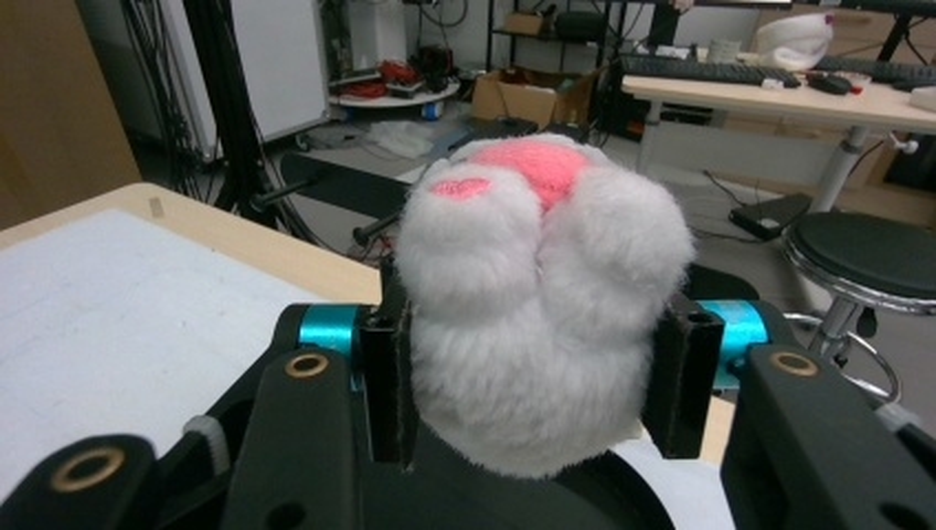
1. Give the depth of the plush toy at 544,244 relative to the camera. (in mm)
Approx. 84 mm
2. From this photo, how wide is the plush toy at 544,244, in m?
Approx. 0.05 m
